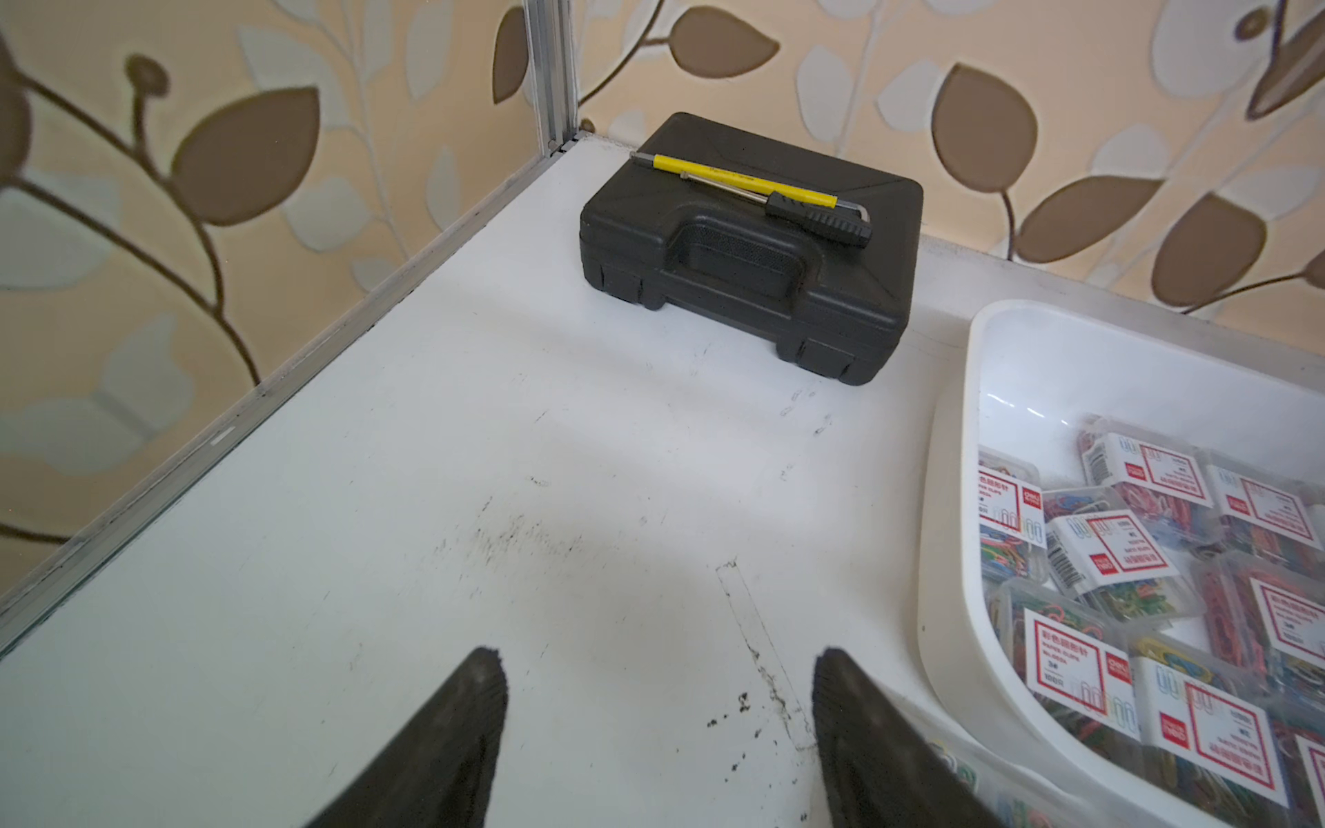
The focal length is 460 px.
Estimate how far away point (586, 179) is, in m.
0.47
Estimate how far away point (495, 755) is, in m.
0.09
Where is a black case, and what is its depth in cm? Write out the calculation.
Position in the image: (678, 243)
Endpoints: (600, 189), (911, 292)
Span in the image = √((911 − 600)² + (292 − 189)²) = 328 px
Actual span ≈ 22.4 cm
Depth = focal length × actual span ÷ span in the image = 460 × 22.4 ÷ 328 = 31.4 cm
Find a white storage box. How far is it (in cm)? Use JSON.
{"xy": [1056, 366], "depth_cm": 29.6}
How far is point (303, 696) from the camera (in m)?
0.20
